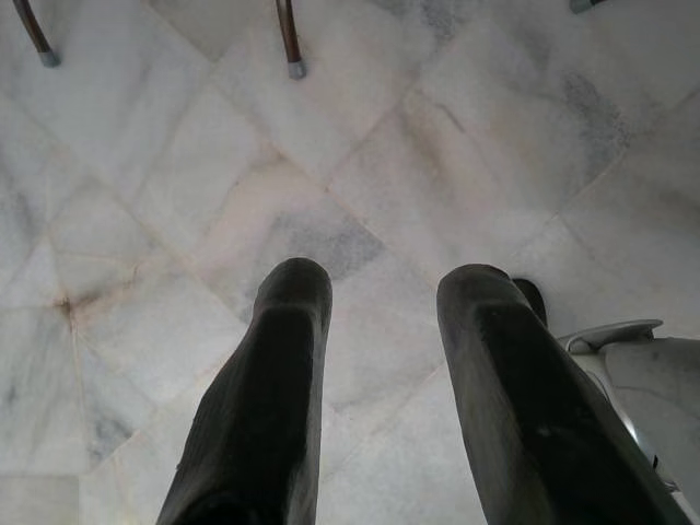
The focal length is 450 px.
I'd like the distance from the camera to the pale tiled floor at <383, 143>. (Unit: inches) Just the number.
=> 25.4
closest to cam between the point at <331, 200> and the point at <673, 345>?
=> point at <673, 345>
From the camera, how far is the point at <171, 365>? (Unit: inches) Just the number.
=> 28.9
